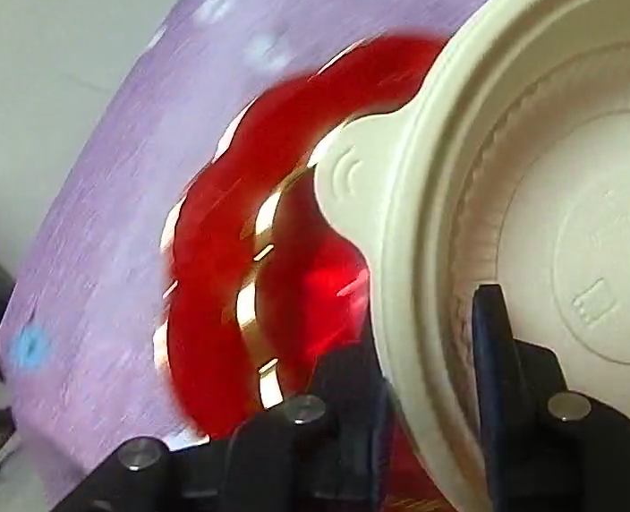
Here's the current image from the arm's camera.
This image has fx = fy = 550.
is there a red plate here
True or false?
Answer: true
Which has the larger depth value, the spot at 555,306 or the spot at 453,97?
Answer: the spot at 555,306
Work out how far the spot at 268,125 is from the camera's viewpoint.
Answer: 18.8 cm
